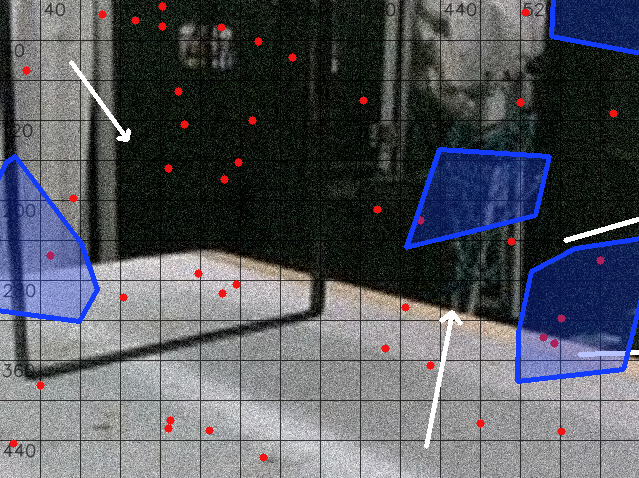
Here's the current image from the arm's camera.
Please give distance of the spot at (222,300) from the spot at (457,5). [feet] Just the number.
8.0
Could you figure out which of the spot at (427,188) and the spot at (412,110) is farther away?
spot at (412,110)
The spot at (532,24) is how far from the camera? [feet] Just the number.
9.6
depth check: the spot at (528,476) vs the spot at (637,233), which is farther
spot at (637,233)
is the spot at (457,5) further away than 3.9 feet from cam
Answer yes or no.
yes
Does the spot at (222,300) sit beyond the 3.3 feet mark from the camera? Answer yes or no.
no
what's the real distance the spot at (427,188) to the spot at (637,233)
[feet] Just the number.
2.5
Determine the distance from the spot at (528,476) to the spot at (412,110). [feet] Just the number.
8.3
